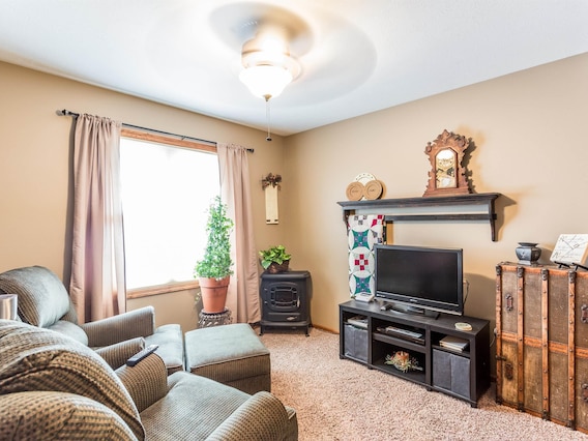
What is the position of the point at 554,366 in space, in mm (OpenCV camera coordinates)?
(1772, 997, 2039)

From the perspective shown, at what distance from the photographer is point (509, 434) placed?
195 centimetres

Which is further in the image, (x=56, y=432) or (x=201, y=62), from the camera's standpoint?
(x=201, y=62)

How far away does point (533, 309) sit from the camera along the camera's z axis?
2.14 m

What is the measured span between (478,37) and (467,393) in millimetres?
2537

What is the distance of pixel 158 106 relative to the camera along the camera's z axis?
10.7 feet

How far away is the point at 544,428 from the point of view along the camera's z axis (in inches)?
78.3

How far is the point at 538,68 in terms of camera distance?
7.77ft

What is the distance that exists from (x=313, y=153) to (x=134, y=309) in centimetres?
270

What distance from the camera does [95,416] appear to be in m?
0.71

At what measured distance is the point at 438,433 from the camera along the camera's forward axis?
1985 millimetres

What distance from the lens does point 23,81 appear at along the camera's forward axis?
8.20ft

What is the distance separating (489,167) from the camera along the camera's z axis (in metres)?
2.65

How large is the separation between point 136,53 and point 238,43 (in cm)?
77

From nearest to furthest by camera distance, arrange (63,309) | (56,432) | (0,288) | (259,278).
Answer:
(56,432)
(0,288)
(63,309)
(259,278)

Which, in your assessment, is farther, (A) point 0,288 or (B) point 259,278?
(B) point 259,278

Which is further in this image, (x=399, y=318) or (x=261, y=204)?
(x=261, y=204)

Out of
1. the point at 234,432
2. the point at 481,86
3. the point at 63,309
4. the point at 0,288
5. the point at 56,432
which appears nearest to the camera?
the point at 56,432

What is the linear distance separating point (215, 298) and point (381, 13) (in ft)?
9.20

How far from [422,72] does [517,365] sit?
7.75 ft

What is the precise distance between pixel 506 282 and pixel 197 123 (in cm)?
336

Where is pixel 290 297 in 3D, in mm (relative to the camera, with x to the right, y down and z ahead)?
(-38, 945, 3803)

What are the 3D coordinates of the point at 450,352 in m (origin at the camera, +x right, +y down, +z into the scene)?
(1.24, 1.04, 2.40)
